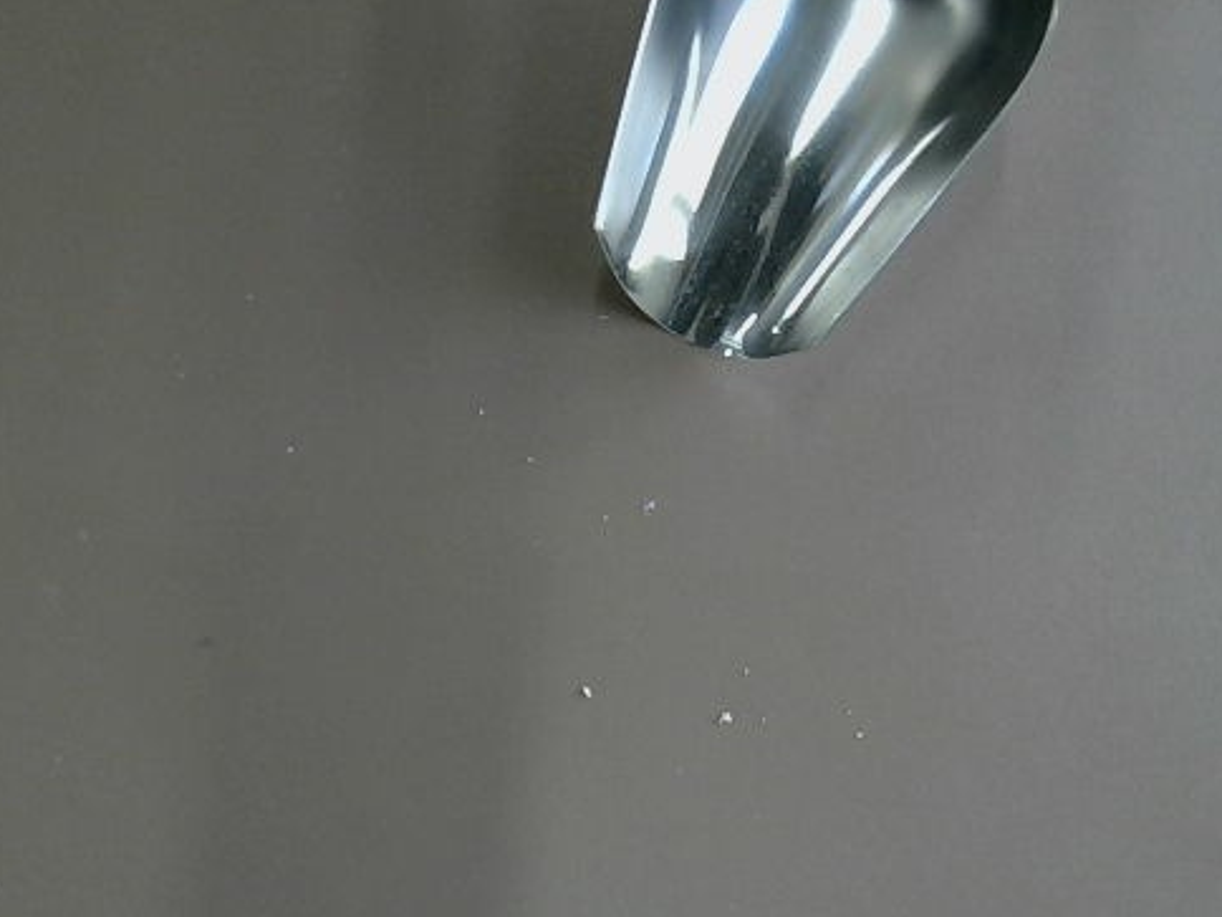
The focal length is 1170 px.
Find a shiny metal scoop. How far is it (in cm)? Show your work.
Position in the image: (821, 97)
Opposite edges: (640, 41), (982, 140)
Apparent size = sqrt((982 - 640)^2 + (140 - 41)^2) = 356 px
True size: about 9.0 cm
Depth = focal length * true size / apparent size = 1170 * 9.0 / 356 = 29.6 cm
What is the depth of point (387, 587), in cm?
32.5
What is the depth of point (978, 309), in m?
0.330
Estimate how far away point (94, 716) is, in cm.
32.2
